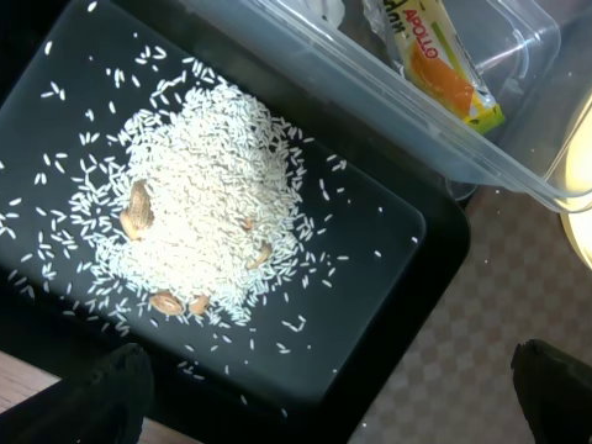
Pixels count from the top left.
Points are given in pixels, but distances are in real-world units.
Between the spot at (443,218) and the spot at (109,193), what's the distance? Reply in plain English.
The distance is about 19.9 cm.

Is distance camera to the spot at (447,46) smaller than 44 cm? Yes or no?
Yes.

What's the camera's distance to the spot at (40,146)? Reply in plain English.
23.5 cm from the camera.

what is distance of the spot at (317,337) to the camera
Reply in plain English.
Its depth is about 26.2 cm.

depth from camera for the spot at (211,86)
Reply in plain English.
Depth: 23.9 cm.

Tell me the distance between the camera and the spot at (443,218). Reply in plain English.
That's 24.2 cm.

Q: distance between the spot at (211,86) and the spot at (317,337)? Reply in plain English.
approx 16.9 cm

